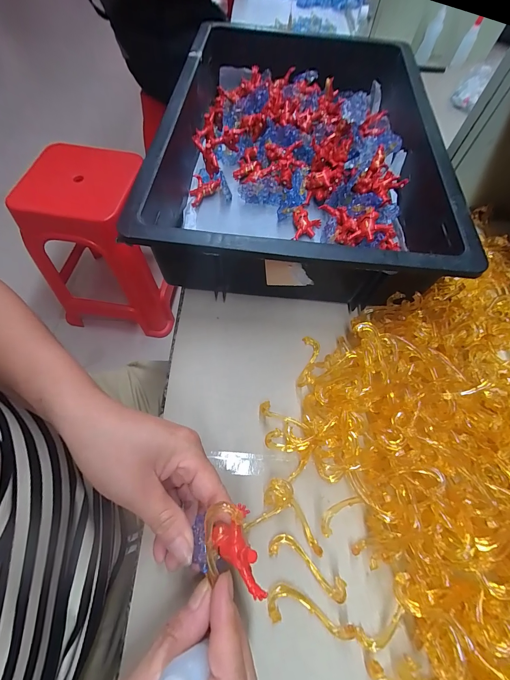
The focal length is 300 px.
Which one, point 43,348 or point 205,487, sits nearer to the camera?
point 205,487

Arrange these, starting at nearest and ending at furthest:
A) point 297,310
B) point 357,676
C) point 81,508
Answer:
point 357,676 < point 81,508 < point 297,310

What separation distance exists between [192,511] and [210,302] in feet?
0.657

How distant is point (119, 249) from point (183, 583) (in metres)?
0.789

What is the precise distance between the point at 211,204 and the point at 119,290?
1189 mm

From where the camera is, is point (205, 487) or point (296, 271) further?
point (296, 271)

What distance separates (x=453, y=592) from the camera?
0.205m

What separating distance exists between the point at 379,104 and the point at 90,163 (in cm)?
89.9

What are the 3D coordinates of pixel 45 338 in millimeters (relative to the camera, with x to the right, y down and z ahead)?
(-170, -1, 242)

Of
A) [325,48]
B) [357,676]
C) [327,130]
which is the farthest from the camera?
[325,48]

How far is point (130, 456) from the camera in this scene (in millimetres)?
191

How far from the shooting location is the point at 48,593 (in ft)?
0.733

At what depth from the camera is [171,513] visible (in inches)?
7.61

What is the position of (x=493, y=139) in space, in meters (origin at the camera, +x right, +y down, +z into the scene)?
(0.260, -0.218, 0.324)

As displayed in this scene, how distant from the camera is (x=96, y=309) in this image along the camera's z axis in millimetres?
1033

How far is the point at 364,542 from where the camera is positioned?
0.229 metres

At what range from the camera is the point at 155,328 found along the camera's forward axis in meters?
1.094

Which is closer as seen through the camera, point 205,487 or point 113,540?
point 205,487

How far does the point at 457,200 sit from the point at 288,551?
0.350 meters

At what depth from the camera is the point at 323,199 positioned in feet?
1.233

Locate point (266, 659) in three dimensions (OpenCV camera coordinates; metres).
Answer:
(0.008, 0.216, 0.201)

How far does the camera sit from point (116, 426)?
0.198 meters

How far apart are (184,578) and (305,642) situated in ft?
0.310
